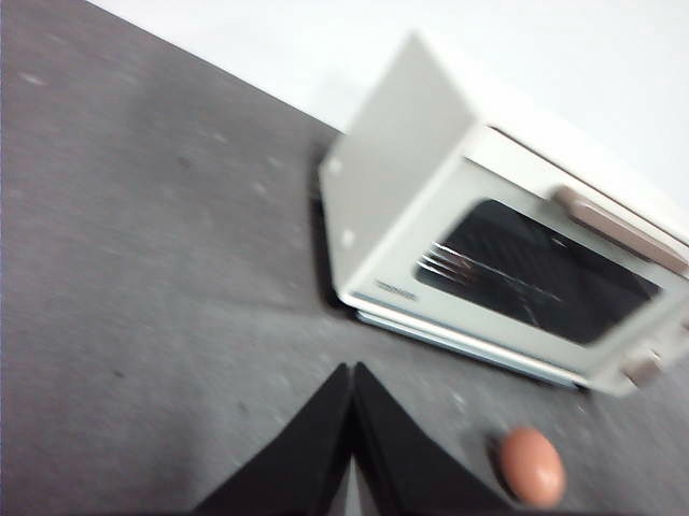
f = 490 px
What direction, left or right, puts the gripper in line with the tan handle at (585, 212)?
To grasp the tan handle at (585, 212), the jaws have to slide right.
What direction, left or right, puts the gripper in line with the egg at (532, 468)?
To grasp the egg at (532, 468), the jaws have to slide right.
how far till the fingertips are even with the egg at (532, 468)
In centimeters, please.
Along the gripper's pointing direction, the egg at (532, 468) lies ahead of the fingertips by 18.2 cm.
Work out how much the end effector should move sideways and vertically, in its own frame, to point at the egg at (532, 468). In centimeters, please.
The sideways and vertical offset from the gripper's axis to the egg at (532, 468) is 13.2 cm to the right and 20.3 cm down.
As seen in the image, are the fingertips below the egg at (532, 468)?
No.
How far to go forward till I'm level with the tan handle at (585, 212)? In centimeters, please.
Counting only the direction the gripper points, the tan handle at (585, 212) is ahead of the jaw tips by 20.6 cm.
